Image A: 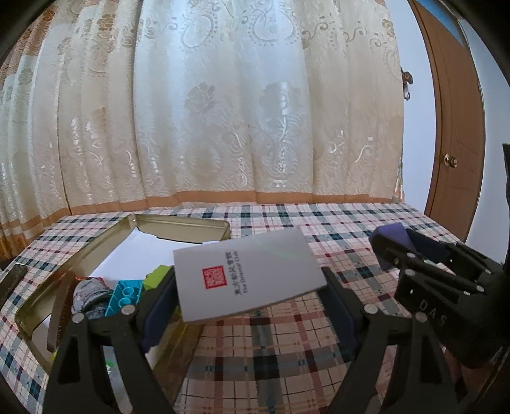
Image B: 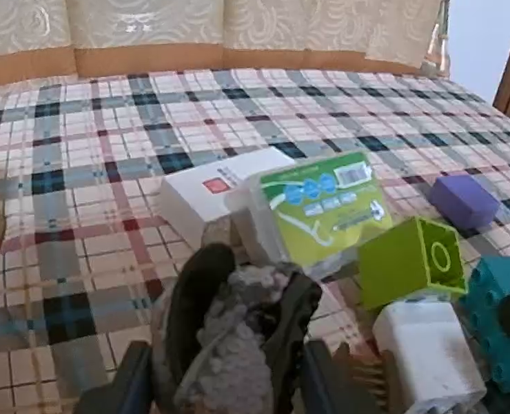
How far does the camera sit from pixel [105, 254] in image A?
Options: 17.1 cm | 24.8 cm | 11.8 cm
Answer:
24.8 cm
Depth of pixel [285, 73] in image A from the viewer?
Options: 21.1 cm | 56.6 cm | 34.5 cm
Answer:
34.5 cm
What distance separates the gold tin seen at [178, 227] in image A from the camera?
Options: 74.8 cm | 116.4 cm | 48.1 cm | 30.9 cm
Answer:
30.9 cm
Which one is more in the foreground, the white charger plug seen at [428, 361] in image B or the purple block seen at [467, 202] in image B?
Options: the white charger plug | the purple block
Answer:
the white charger plug
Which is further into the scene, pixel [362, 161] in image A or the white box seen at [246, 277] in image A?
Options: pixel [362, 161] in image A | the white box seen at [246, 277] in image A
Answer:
pixel [362, 161] in image A
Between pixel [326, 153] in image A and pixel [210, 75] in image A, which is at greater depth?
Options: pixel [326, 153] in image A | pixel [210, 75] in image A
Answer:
pixel [326, 153] in image A
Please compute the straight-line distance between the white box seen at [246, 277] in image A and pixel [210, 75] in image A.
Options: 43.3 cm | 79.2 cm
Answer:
43.3 cm
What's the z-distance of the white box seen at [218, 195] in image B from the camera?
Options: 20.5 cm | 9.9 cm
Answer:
20.5 cm
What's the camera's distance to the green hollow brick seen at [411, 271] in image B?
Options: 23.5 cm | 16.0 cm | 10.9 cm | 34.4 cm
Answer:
16.0 cm
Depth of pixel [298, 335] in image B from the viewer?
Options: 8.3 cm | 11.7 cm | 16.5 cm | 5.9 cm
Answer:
11.7 cm
